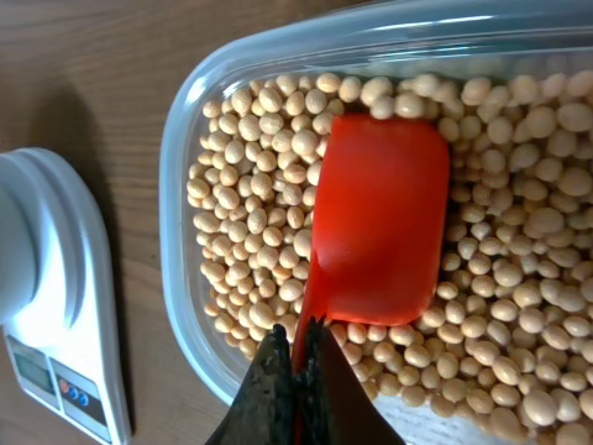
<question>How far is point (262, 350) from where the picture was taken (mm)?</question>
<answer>Around 88 millimeters.</answer>
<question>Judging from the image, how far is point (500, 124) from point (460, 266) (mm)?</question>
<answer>Around 38 millimeters.</answer>
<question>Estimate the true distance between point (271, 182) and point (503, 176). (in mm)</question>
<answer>Around 65 millimeters.</answer>
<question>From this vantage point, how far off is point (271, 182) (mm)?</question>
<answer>Around 126 millimeters.</answer>
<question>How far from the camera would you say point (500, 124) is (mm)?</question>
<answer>Around 97 millimeters.</answer>
